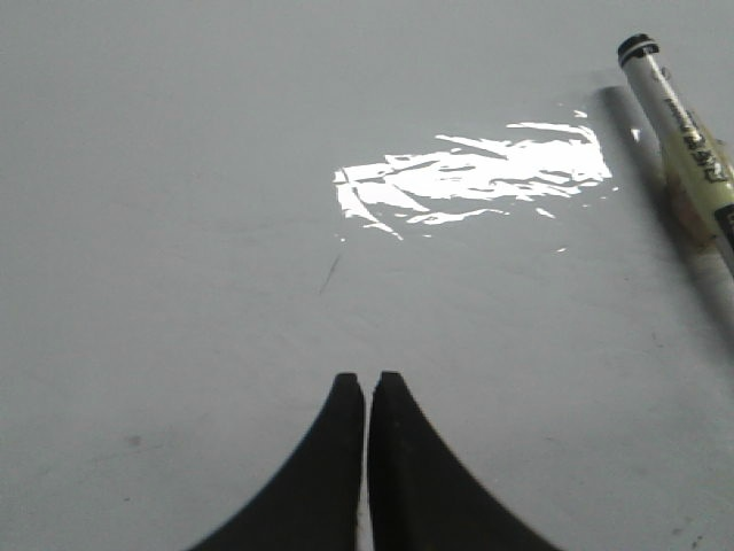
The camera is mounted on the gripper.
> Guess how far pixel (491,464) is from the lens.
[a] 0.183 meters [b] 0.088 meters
a
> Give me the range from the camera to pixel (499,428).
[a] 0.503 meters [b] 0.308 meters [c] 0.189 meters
c
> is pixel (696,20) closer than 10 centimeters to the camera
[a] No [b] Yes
a
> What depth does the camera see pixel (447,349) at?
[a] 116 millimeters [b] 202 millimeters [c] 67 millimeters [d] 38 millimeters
b
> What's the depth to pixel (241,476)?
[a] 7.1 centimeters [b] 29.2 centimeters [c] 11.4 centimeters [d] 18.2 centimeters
d
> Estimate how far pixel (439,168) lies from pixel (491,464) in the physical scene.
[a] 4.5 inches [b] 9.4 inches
a
